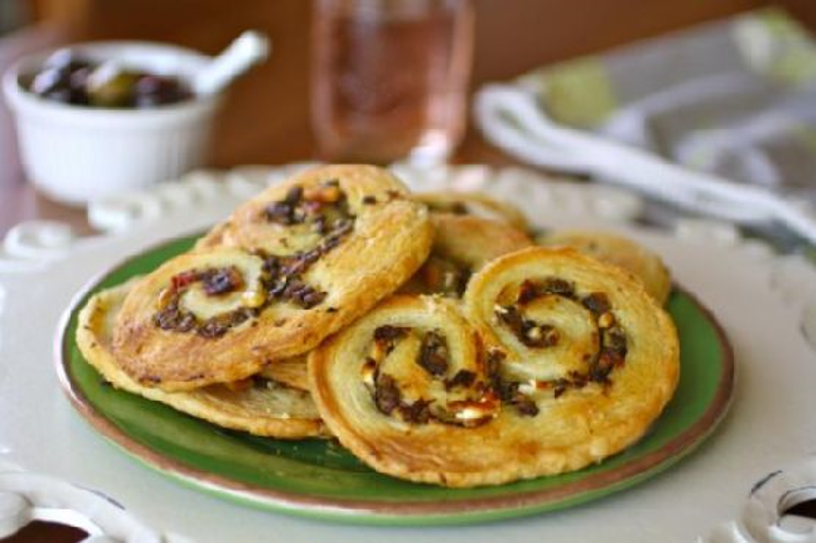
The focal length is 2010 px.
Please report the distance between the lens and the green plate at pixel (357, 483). Roughly 588 mm from the viewpoint.
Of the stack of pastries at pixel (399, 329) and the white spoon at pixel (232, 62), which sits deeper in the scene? The white spoon is deeper.
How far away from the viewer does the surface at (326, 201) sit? Close to 682 mm.
